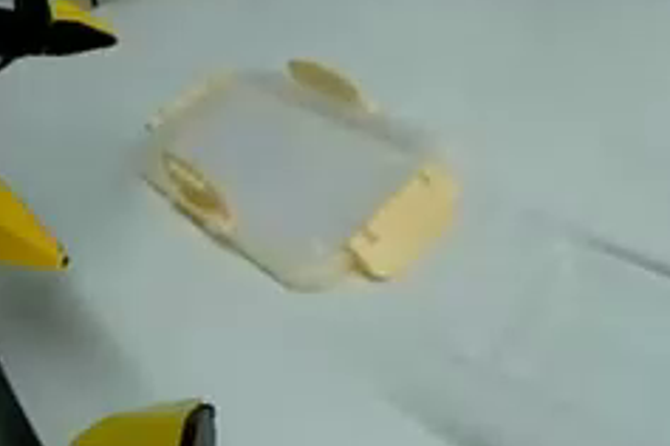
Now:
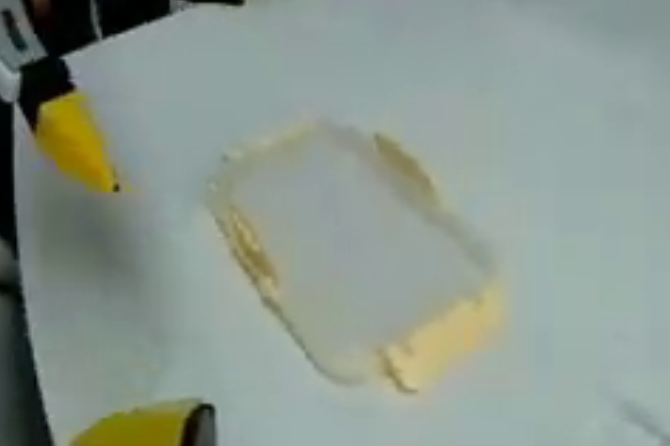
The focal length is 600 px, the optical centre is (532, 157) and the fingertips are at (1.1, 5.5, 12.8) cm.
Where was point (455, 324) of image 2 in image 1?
[411, 200]
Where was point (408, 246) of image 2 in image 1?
[344, 153]
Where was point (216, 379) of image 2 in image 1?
[185, 326]
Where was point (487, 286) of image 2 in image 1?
[429, 165]
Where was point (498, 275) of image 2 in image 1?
[437, 155]
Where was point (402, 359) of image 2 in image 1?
[367, 248]
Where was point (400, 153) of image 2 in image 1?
[318, 71]
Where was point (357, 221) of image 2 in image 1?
[290, 145]
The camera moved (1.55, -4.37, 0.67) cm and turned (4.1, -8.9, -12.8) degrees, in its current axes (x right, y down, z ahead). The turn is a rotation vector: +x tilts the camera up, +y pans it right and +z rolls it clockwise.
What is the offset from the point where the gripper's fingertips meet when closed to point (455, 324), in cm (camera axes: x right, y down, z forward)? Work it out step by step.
Match in image 1: (411, 200)
Lens distortion: small
Corrected for the turn = (411, 200) rotated by (-4.1, 8.9, 12.8) degrees = (493, 225)
Shift in y = 225 - 324 = -99 px
Pixels from centre = 225 - 157 = 68 px
Depth = (focal length * move down - pixels from centre * move ahead) / shift = (600 * (-4.37) - 68 * 0.67) / (-99) = (-2622 - 45.56) / (-99) = -2667.56 / (-99) = 26.9 cm
Right of the camera: about -3.6 cm
Down from the camera: about 7.8 cm
Offset = (right, down, depth) - fingertips = (-3.6, 7.8, 26.9) - (1.1, 5.5, 12.8) = (-4.7, 2.3, 14.1) cm
Between the fingers? no
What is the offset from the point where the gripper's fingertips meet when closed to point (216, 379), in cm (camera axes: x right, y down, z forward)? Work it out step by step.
Match in image 1: (185, 326)
Lens distortion: too large to triangulate
Depth: about 23.0 cm
Right of the camera: about -14.3 cm
Down from the camera: about 10.0 cm
Offset = (right, down, depth) - fingertips = (-14.3, 10.0, 23.0) - (1.1, 5.5, 12.8) = (-15.4, 4.5, 10.2) cm
Between the fingers? no
